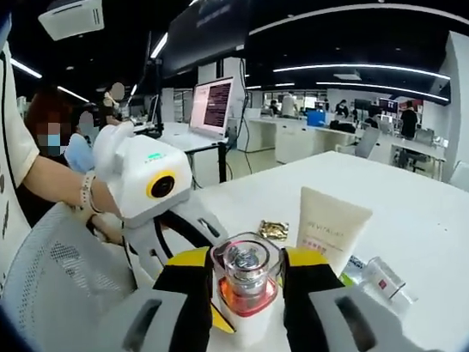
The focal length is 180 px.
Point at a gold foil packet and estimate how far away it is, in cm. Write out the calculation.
Location: (274, 230)
Opposite edges: (258, 229), (288, 233)
Size in pixels = sqrt((288 - 258)**2 + (233 - 229)**2) = 30 px
Actual size ~ 6.5 cm
Distance from the camera = focal length * actual size / size in pixels = 180 * 6.5 / 30 = 39.0 cm
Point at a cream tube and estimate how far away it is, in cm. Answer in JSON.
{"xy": [328, 224], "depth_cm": 12.5}
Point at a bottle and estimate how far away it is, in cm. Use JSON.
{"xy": [246, 284], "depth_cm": 8.7}
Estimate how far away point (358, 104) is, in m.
4.28
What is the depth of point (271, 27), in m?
2.83
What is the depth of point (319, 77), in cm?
485.1
